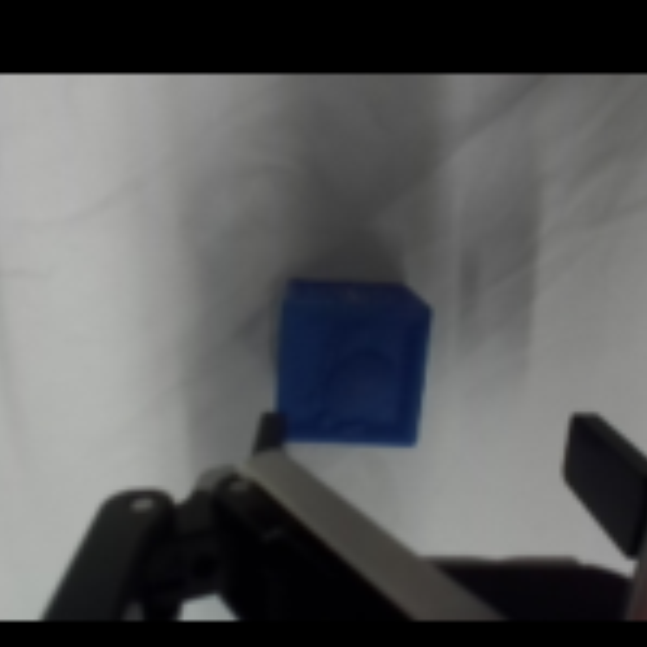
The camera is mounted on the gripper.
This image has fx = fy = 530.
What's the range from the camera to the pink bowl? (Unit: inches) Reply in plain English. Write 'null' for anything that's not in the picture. null
Do you have the blue cube in sight? Yes or no? Yes.
